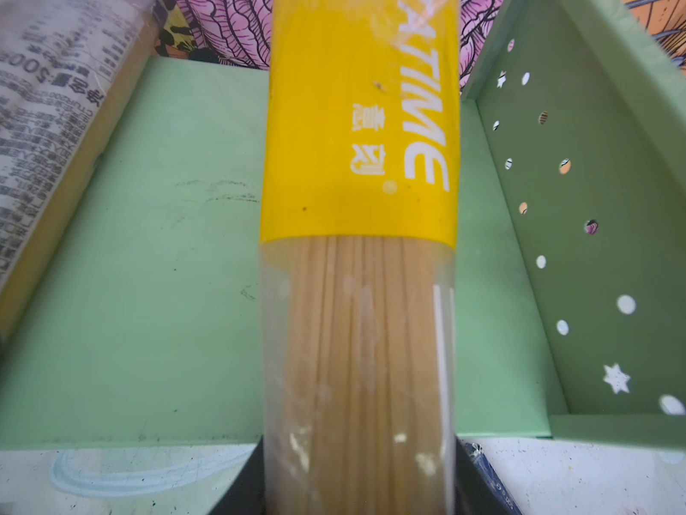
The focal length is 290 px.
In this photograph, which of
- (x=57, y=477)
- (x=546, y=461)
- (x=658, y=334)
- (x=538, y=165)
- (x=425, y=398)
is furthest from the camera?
(x=546, y=461)

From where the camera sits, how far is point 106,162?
147mm

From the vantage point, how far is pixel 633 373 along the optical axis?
93mm

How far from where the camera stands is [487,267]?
5.68 inches

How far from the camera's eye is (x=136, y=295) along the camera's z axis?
0.402 ft

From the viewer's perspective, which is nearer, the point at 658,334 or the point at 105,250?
the point at 658,334

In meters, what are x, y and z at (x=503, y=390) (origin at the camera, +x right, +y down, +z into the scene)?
(0.067, 0.052, 0.119)

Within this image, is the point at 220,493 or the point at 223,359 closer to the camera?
the point at 223,359

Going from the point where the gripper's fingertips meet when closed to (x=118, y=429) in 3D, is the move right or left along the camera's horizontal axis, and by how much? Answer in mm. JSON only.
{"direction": "left", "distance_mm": 79}

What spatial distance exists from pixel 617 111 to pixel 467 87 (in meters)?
0.122

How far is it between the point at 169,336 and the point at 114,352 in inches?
0.72

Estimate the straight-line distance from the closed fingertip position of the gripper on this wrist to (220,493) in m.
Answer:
0.320

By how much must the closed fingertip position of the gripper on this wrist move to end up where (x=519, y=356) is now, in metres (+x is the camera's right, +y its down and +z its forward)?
(0.074, -0.007, 0.030)

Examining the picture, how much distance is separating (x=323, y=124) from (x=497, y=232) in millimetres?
120

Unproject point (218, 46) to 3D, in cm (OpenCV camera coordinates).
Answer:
(-11.4, -18.3, 26.9)

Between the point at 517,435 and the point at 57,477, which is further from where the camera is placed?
the point at 57,477

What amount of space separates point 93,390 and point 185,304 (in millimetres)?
37

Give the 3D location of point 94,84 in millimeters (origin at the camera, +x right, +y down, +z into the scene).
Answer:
(-116, -76, 141)

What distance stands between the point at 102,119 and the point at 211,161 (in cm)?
4.9

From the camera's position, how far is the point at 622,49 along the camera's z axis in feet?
0.287

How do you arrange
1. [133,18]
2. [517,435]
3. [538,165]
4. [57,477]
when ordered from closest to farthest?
[517,435]
[538,165]
[133,18]
[57,477]

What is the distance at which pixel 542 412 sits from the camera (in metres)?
0.116

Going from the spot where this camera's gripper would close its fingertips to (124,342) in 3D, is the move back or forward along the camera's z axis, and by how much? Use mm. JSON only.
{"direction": "forward", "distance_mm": 19}

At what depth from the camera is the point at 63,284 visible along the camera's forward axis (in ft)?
0.399

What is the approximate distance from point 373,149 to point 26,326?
13.8cm

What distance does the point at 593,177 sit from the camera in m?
0.109

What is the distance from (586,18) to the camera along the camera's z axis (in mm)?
101
